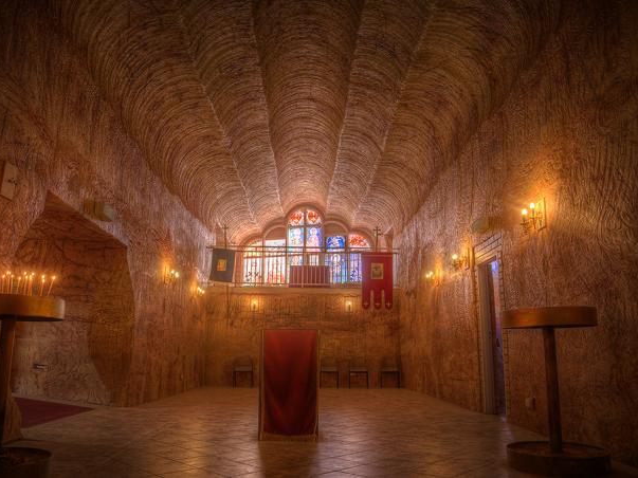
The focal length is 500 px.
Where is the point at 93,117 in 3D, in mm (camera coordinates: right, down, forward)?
(-3244, -1743, 7070)

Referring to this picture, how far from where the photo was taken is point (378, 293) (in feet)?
46.4

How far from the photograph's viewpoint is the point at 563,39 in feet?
18.9

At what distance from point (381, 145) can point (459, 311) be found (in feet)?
15.5

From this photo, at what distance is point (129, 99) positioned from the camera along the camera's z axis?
26.6ft

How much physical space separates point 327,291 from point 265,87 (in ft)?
21.8

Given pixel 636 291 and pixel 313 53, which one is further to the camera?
pixel 313 53

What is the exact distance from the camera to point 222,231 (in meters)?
17.1

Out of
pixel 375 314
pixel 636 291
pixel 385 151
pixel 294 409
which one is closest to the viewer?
pixel 636 291

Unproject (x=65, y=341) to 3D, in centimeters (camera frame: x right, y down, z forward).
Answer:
(-445, 179, 859)

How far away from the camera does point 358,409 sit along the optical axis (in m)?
8.78

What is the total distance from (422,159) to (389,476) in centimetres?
876

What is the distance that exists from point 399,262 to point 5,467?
44.3 ft

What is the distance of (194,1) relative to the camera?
7.29 m

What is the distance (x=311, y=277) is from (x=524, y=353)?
10.3 metres

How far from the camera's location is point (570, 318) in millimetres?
4156

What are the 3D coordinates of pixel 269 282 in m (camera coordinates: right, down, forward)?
(-1.54, 1.36, 15.35)

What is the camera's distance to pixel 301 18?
29.3 feet

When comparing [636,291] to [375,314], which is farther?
[375,314]

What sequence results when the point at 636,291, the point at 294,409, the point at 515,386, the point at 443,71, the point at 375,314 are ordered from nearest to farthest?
the point at 636,291
the point at 294,409
the point at 515,386
the point at 443,71
the point at 375,314

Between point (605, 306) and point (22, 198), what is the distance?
19.7ft

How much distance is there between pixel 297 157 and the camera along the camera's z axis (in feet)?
50.4

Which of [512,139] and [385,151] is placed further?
[385,151]
